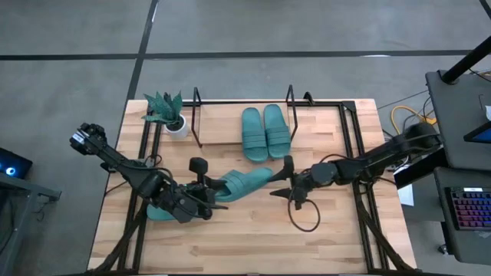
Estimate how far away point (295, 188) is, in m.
0.743
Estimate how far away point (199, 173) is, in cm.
69.3
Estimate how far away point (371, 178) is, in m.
0.891
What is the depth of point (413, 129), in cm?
71.0
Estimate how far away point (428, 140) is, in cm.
67.7
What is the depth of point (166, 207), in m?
0.605
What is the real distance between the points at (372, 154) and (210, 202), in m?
0.491
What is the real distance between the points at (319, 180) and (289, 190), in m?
0.165
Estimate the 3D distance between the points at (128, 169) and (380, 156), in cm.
69.8
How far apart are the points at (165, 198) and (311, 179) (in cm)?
44.7
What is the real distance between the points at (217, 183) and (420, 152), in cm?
58.8
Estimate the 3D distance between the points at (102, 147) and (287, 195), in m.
0.567
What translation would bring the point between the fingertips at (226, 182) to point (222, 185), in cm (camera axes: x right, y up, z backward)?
-1.3, -0.6, 1.9
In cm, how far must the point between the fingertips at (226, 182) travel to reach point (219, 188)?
3.7
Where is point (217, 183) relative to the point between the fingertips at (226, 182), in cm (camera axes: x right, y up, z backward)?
-2.6, 0.1, 3.3
